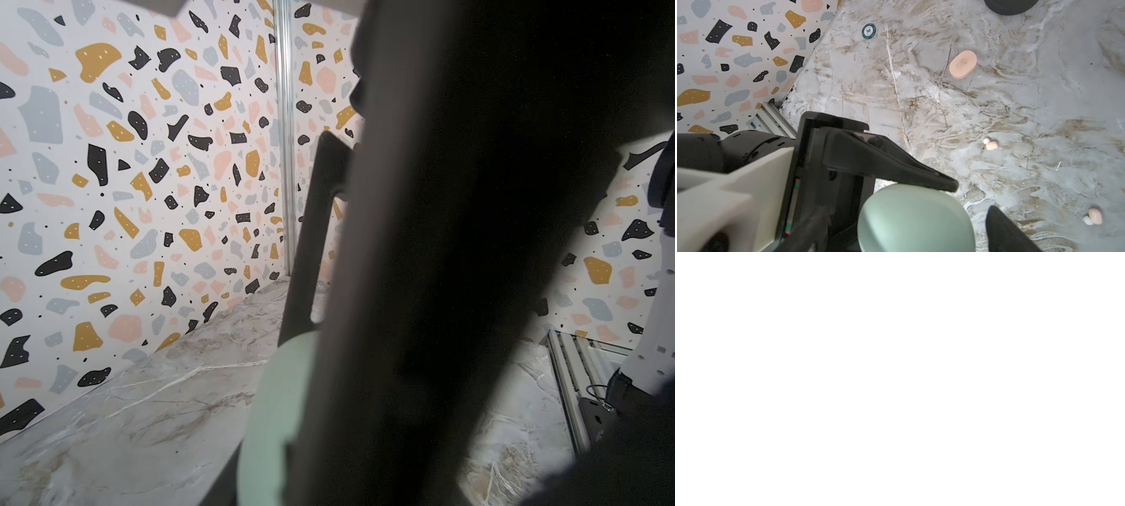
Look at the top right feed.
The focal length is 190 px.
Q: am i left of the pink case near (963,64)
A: Yes.
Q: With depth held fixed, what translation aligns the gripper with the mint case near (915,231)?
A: Right by 0.2 inches, then down by 0.2 inches.
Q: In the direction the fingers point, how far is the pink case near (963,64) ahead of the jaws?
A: 12.5 inches.
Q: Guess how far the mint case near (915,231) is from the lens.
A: 3.7 inches.
